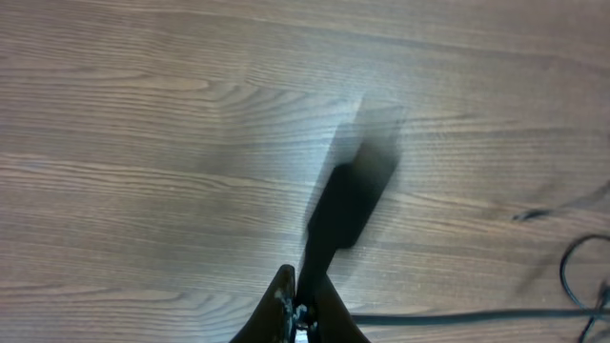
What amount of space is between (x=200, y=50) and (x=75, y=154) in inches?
8.39

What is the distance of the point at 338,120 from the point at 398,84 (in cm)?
10.0

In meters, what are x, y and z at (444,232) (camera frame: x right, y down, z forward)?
(0.200, 0.086, 0.445)

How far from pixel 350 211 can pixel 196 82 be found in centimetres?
27.2

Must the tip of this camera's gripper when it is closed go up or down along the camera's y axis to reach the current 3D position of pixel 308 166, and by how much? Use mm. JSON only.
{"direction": "up", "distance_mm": 42}

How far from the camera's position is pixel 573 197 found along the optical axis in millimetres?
460

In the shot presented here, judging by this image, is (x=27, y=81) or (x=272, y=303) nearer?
(x=272, y=303)

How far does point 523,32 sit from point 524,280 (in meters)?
0.37

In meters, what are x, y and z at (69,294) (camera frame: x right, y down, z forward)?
(-0.313, 0.162, 0.404)

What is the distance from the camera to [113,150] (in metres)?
0.40

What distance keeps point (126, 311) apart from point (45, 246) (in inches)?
5.29

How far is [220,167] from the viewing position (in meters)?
0.42

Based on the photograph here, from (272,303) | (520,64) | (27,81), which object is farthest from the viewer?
(520,64)

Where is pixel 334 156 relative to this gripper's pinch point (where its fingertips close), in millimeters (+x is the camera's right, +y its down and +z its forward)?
(39, -55, 333)

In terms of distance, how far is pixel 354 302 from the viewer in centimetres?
43.7

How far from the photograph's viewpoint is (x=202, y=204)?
1.362 feet

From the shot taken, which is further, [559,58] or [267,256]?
[559,58]

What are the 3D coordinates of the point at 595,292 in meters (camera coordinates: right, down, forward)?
(0.440, 0.182, 0.467)

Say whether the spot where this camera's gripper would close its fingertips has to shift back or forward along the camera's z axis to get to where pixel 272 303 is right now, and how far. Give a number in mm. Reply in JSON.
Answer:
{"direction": "back", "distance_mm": 27}

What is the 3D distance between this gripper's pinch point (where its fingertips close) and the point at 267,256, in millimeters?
343

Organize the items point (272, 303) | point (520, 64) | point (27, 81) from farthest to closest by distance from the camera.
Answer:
point (520, 64), point (27, 81), point (272, 303)

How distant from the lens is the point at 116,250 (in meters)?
0.41

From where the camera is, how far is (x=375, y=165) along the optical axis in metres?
0.43

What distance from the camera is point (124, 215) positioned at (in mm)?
407

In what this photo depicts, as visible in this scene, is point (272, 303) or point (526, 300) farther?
point (526, 300)

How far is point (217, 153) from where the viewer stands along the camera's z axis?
41.5 centimetres

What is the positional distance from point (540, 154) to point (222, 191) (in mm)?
465
